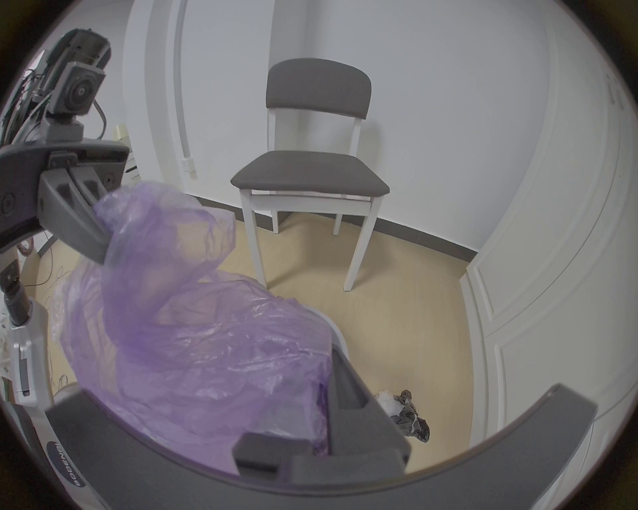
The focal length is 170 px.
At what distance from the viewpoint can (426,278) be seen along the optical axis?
2.558 feet

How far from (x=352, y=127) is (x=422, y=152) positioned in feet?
1.19

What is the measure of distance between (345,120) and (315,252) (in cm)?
67.8

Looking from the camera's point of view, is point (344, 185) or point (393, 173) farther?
point (393, 173)

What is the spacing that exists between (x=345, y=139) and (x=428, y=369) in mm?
1055

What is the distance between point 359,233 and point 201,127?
106.9 centimetres

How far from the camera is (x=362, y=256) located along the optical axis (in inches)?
22.05

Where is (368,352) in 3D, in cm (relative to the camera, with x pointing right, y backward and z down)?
(16.5, -51.2, 32.3)

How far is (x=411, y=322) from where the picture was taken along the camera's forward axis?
59.8 cm

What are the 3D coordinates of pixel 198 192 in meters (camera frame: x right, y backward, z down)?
(-0.813, -0.975, -0.424)

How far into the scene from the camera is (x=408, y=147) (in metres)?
0.68

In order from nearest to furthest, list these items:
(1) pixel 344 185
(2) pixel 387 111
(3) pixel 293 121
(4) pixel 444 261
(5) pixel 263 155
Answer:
(1) pixel 344 185 → (5) pixel 263 155 → (2) pixel 387 111 → (3) pixel 293 121 → (4) pixel 444 261

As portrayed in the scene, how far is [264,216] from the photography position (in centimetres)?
88.9

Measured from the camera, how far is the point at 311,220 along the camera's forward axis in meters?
1.05

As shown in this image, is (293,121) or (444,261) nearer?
(293,121)

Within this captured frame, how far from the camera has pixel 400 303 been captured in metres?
0.66

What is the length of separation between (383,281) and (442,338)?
354 millimetres

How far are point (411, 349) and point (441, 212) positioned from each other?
2.377ft

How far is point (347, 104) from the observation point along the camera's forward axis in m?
0.51

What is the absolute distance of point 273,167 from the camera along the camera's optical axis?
421mm

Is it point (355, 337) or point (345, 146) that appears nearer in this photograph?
point (355, 337)

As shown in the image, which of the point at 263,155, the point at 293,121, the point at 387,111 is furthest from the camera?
the point at 293,121

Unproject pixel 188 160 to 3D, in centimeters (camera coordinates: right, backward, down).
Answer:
(-78.9, -79.4, -57.1)
